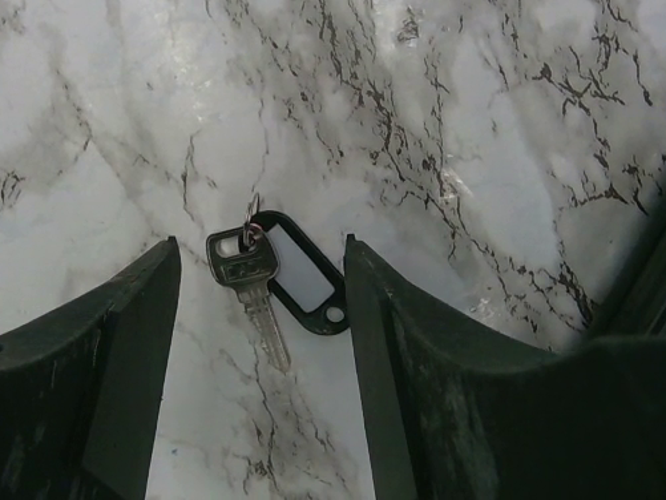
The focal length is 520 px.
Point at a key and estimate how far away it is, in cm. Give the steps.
Pixel: (245, 270)
Opposite edges: (227, 230), (287, 352)
Apparent size = sqrt((287 - 227)**2 + (352 - 230)**2) = 136 px
Real size ~ 4.7 cm
Distance from the camera = focal length * real size / apparent size = 520 * 4.7 / 136 = 18.0 cm
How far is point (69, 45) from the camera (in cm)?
18.2
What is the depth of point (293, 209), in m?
0.175
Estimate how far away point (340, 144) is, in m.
0.170
